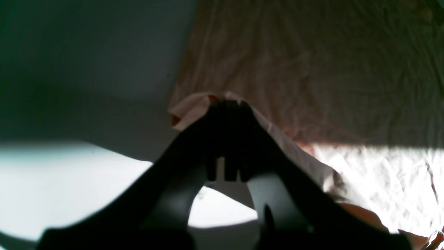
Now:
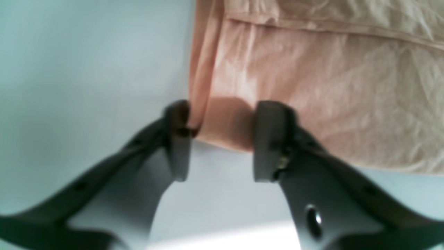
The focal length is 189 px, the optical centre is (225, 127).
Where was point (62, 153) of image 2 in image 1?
[96, 77]
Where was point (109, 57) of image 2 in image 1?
[137, 33]
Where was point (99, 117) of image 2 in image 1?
[124, 62]
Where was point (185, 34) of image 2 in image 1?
[182, 33]
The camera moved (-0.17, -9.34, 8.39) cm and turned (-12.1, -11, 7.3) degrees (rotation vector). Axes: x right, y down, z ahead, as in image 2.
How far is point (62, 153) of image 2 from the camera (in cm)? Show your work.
Match in image 1: (96, 77)
Lens distortion: small
With the camera's turn undone = (96, 77) rotated by (12.1, 11, -7.3) degrees = (130, 54)
Parallax in y = 54 - 153 = -99 px
Pixels from centre = 54 - 127 = -73 px
Depth = (focal length × move down - pixels from centre × move ahead) / parallax = (189 × (-9.34) - (-73) × 8.39) / (-99) = (-1765.26 - (-612.47)) / (-99) = -1152.79 / (-99) = 11.6 cm
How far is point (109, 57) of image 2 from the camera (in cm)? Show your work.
Match in image 1: (137, 33)
Lens distortion: small
With the camera's turn undone = (137, 33) rotated by (12.1, 11, -7.3) degrees = (156, -2)
Parallax in y = -2 - 57 = -59 px
Pixels from centre = -2 - 127 = -129 px
Depth = (focal length × move down - pixels from centre × move ahead) / parallax = (189 × (-9.34) - (-129) × 8.39) / (-59) = (-1765.26 - (-1082.31)) / (-59) = -682.95 / (-59) = 11.6 cm
